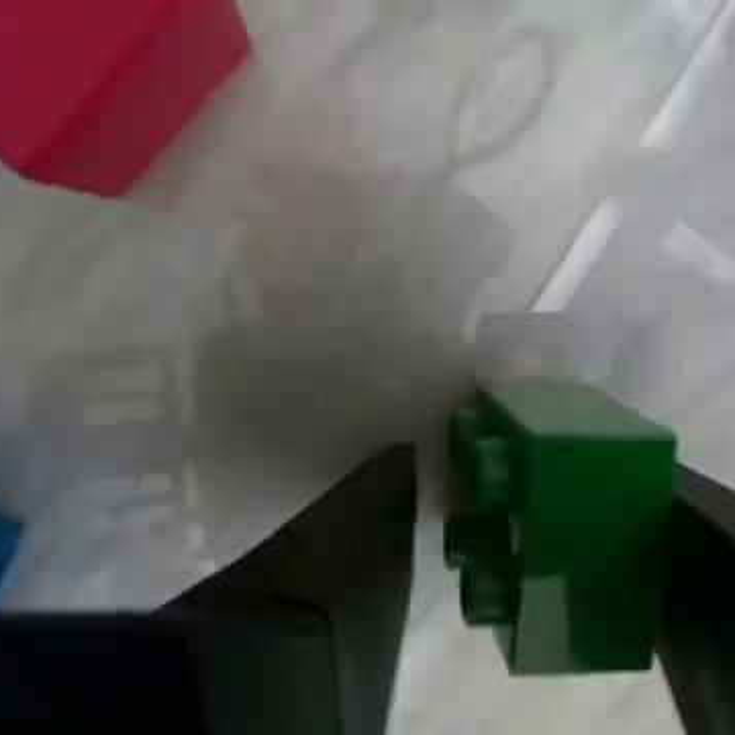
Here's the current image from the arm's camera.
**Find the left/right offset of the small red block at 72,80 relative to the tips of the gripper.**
Left: 4.7 cm.

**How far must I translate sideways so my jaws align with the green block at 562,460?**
Right: 0.3 cm.

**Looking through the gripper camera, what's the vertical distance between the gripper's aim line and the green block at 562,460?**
Up: 1.9 cm.

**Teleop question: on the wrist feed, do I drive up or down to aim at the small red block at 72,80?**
Up.

